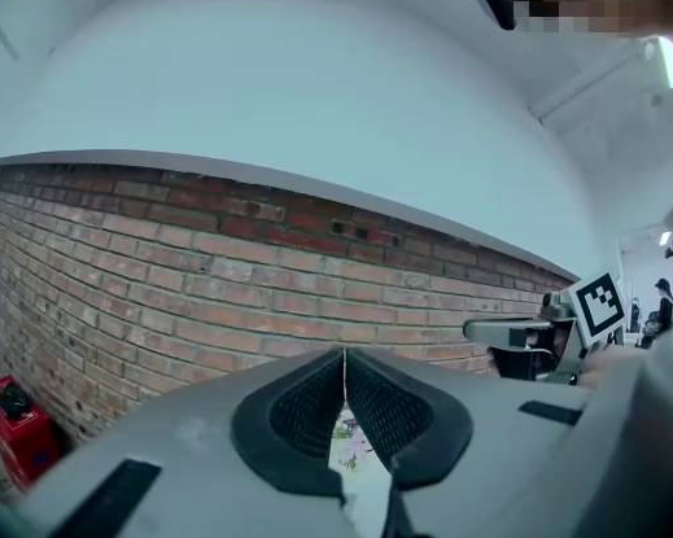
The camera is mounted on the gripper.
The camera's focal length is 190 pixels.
How far from the camera would you say pixel (462, 141) is?
(A) 0.54 m
(B) 0.32 m
(C) 0.19 m
Answer:
A
Tell me the distance between the camera and pixel (396, 154).
(A) 0.22 m
(B) 0.46 m
(C) 0.98 m
Answer:
B
How far does pixel (458, 262) lie from the point of view of this shot?
(A) 2.63 m
(B) 0.33 m
(C) 1.32 m
(D) 0.66 m
Answer:
D
